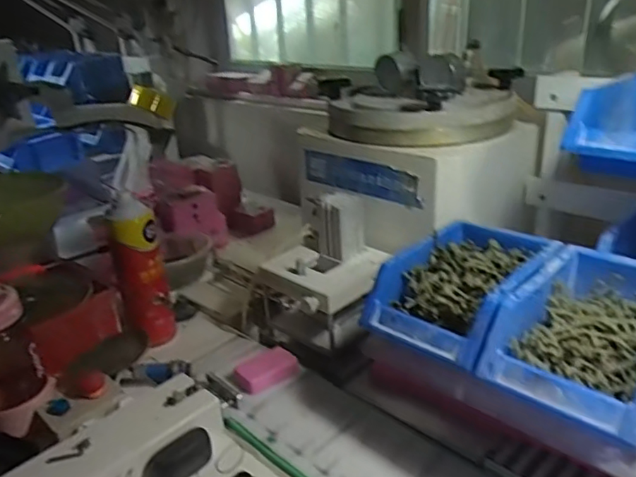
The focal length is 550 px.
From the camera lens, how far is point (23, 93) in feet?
3.402

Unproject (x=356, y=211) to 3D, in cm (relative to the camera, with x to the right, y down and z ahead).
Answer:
(4.9, -3.4, 69.1)

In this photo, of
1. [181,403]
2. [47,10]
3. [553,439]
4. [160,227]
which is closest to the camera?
[553,439]

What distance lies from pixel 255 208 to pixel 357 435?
602 millimetres

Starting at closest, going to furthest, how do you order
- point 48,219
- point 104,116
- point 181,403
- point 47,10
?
point 181,403, point 48,219, point 104,116, point 47,10

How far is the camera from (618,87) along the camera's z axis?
1.851ft

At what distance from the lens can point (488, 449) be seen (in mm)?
546

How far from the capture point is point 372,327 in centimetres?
51.2

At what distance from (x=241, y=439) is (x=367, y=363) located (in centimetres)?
18.1

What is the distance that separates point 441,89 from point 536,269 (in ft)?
0.819

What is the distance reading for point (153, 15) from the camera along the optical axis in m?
1.546

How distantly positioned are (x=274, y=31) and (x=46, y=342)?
115.9cm

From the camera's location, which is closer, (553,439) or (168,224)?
(553,439)

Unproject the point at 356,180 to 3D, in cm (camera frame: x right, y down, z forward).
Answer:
(5.0, -7.6, 71.2)

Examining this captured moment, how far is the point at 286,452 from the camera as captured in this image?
1.785 feet

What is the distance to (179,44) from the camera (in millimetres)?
1615

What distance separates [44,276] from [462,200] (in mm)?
589

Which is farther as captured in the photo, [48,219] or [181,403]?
[48,219]

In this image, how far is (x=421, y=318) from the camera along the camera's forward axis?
513mm

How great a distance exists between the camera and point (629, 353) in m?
0.428

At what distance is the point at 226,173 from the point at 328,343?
543 mm

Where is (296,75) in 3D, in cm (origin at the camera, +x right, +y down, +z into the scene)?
(-5.0, -38.5, 128.9)

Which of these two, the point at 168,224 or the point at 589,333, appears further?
the point at 168,224
